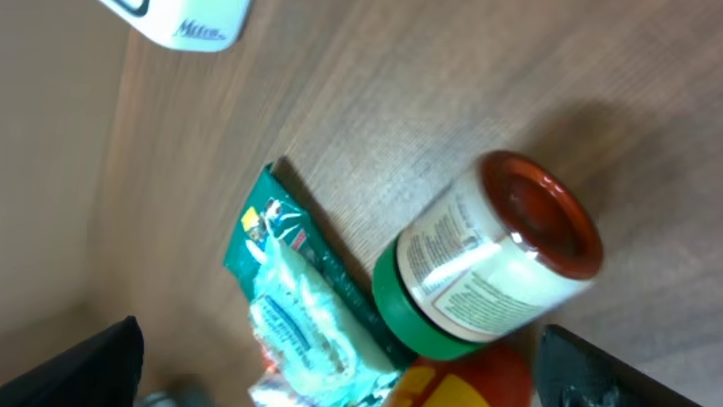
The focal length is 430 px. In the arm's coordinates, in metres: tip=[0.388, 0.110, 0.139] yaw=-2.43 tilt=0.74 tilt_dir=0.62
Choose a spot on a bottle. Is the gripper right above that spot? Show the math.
Bottle: pixel (495, 255)
Going straight down, the gripper lands at: (508, 215)
Error right in the picture ≈ 0.000 m
Error up in the picture ≈ -0.014 m
Picture right, in the arm's axes = (cos(yaw), sin(yaw)) = (cos(-2.43), sin(-2.43)) = (-0.757, -0.653)
Picture up, in the arm's axes = (-sin(yaw), cos(yaw)) = (0.653, -0.757)
Move = error right * picture right + error up * picture up = 0.000 * (-0.757, -0.653) + (-0.014) * (0.653, -0.757) = (-0.009, 0.011) m
Goal = tip + move = (0.388, 0.110) + (-0.009, 0.011) = (0.379, 0.121) m
Length of the move = sqrt((-0.009)^2 + 0.011^2) = 0.014 m
Lined up (within 0.02 m)? 0.014 < 0.02, so yes
